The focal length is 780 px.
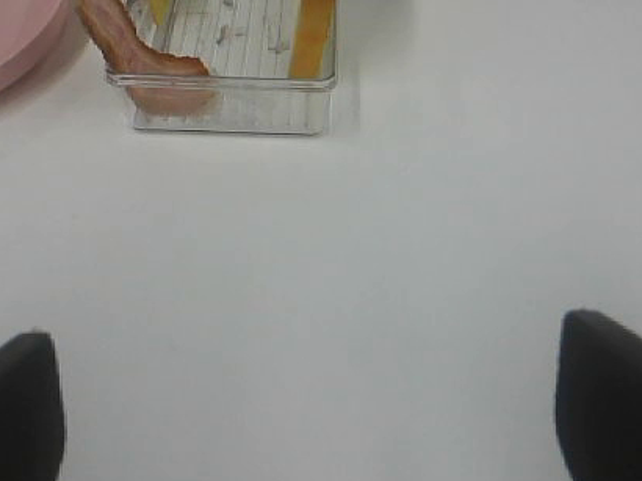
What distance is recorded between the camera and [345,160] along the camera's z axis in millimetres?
461

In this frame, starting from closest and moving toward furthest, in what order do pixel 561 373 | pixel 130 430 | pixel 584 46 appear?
pixel 561 373 < pixel 130 430 < pixel 584 46

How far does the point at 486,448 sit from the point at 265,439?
0.324ft

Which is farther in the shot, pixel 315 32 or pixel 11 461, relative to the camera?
pixel 315 32

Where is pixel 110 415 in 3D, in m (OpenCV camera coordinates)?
(-0.097, 0.080, 0.368)

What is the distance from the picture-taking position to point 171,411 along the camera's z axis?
370mm

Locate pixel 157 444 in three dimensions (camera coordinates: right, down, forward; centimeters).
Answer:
(-7.4, 9.1, 36.1)

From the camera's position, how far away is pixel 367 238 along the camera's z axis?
42.9 centimetres

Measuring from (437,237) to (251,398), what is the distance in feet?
0.442

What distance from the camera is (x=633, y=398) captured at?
0.100 meters

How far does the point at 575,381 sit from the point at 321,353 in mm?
276

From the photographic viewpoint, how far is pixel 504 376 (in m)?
0.383

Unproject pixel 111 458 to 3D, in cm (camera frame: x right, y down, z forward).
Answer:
(-9.3, 9.6, 35.7)

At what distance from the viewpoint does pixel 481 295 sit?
1.343ft

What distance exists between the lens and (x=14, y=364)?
0.340ft

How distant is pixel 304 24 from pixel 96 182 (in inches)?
6.02

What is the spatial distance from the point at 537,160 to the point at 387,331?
148 mm

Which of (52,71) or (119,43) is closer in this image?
(119,43)

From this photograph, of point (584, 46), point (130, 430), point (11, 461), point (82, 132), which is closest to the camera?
point (11, 461)

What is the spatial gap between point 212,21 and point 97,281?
0.710 ft

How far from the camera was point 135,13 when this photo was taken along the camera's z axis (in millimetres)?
494

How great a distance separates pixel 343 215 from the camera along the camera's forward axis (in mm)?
438

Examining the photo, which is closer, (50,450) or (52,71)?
(50,450)
